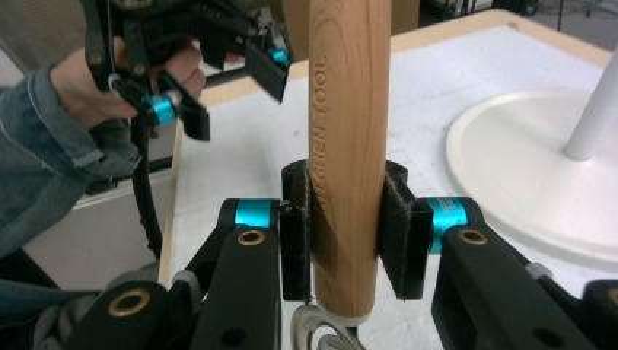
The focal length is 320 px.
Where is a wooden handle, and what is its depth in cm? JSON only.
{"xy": [349, 22], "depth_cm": 8.0}
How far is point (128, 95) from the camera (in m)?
0.181
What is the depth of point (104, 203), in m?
1.336
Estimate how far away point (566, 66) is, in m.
0.378
